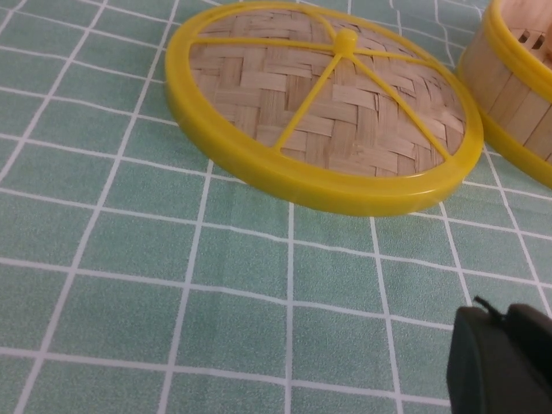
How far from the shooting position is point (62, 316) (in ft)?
0.702

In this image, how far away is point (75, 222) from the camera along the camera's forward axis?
0.248 m

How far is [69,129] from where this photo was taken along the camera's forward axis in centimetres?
29.0

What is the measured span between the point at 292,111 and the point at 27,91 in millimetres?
152

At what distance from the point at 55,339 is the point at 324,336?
112 millimetres

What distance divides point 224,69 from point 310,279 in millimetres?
150

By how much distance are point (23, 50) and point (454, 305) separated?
0.973ft

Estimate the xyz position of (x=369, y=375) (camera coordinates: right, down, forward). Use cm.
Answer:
(4.1, 7.4, 22.7)

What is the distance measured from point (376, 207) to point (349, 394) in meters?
0.112

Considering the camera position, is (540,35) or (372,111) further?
(540,35)

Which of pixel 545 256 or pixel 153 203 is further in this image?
pixel 545 256

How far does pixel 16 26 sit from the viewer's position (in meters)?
0.345

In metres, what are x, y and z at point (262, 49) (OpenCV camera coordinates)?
(-0.009, -0.103, 0.343)

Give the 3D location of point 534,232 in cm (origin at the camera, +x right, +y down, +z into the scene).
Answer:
(16.4, 1.6, 32.5)

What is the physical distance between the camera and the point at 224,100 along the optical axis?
0.308m

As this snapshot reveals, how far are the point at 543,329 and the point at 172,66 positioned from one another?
273 millimetres

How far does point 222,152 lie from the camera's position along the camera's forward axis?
291 mm

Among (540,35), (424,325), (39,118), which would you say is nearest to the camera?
(424,325)

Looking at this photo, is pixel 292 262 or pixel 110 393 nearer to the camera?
pixel 110 393

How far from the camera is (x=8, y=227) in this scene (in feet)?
0.779

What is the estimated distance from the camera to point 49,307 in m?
0.215

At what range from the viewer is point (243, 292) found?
0.791ft

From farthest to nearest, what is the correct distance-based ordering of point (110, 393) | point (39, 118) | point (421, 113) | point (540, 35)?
point (540, 35)
point (421, 113)
point (39, 118)
point (110, 393)
